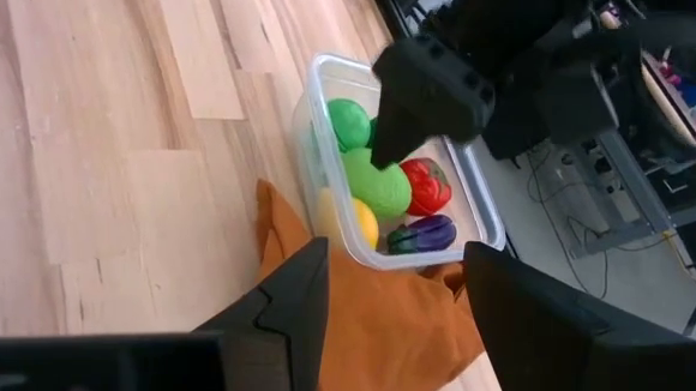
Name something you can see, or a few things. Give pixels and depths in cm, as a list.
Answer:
- tupperware [486, 216]: 34.4 cm

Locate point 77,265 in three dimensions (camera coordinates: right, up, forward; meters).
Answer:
(-0.142, -0.037, 0.207)

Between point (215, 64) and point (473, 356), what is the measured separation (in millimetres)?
311

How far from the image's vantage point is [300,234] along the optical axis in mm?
240

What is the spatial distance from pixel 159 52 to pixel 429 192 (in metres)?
0.241

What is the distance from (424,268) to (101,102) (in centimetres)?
25.4

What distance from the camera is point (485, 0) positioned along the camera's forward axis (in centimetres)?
19.5

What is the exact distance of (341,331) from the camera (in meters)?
0.225

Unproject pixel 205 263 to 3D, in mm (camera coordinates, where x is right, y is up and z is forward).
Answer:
(-89, -42, 246)

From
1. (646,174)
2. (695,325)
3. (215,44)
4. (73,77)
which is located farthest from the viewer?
(695,325)

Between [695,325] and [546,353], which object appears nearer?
[546,353]

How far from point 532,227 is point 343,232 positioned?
248.5 cm

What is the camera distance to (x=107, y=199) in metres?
0.229

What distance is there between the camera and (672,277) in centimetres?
328.6

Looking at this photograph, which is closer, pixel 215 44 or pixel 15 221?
pixel 15 221

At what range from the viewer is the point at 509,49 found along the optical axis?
0.203 meters

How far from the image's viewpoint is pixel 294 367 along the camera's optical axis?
65mm

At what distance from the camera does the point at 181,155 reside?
0.880ft
